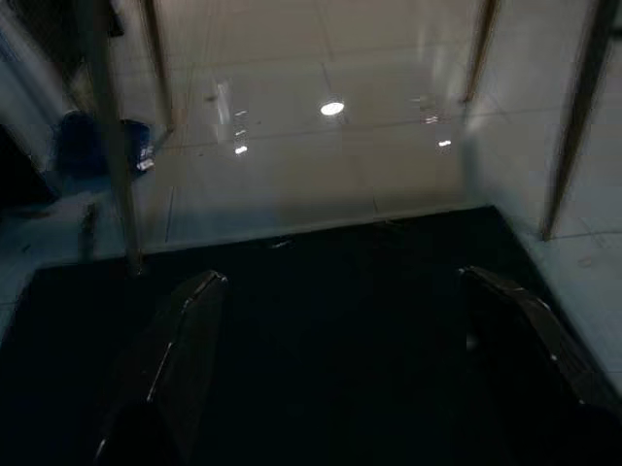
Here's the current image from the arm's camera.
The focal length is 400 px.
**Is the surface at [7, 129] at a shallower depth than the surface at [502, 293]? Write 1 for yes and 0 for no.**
0

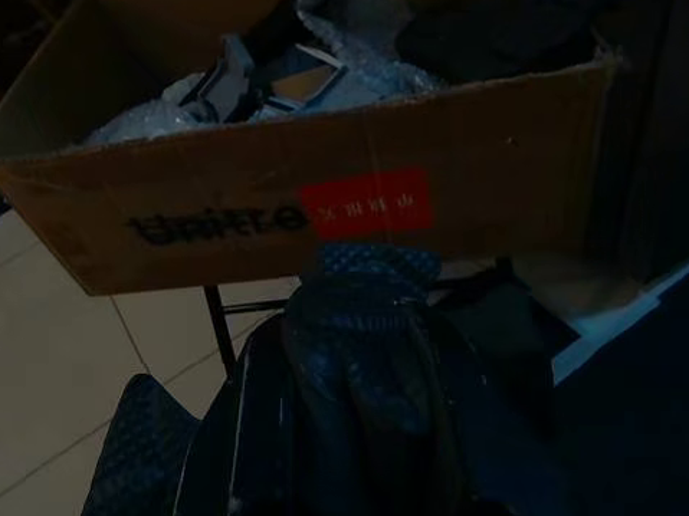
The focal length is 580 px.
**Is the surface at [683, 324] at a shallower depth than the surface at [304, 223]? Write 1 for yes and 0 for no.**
0

